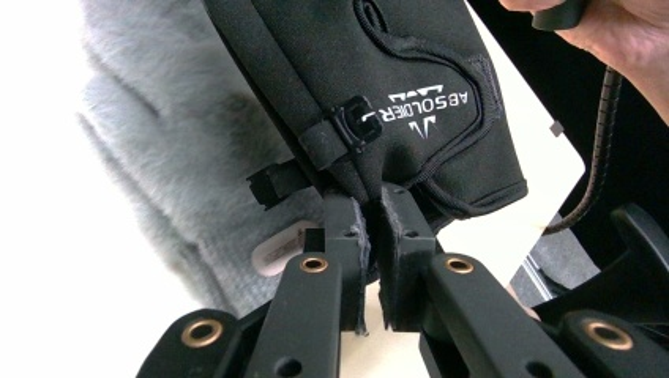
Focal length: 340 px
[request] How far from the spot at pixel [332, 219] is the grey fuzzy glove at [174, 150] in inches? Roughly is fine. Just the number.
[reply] 5
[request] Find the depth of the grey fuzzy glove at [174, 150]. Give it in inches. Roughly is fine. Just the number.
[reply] 7
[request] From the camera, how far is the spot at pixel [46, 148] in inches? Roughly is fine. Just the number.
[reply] 7
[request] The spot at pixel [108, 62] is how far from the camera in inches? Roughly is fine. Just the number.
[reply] 7
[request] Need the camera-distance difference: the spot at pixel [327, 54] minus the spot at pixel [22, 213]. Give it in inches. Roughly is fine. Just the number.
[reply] -3
